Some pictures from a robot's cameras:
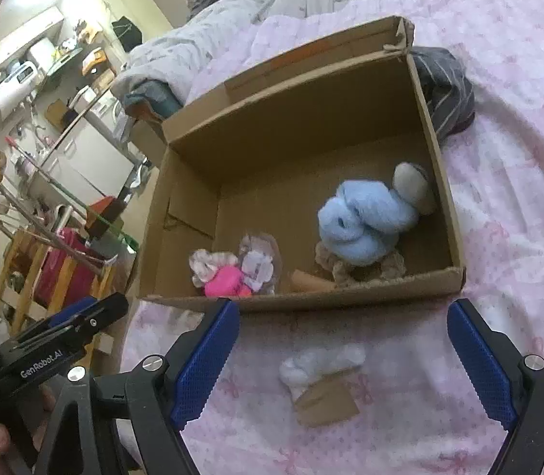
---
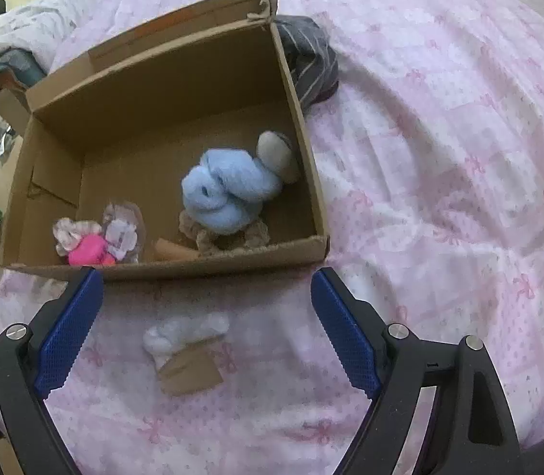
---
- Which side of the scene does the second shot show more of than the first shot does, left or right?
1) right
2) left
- 1
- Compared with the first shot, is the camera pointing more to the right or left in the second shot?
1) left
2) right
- 2
